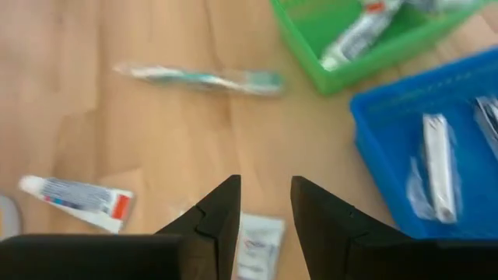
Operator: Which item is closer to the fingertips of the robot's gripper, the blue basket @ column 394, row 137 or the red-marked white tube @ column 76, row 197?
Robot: blue basket
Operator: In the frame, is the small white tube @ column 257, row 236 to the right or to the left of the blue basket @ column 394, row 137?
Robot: left
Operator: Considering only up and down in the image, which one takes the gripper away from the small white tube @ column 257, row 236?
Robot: up
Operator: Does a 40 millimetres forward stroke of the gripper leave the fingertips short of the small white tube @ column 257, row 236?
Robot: Yes
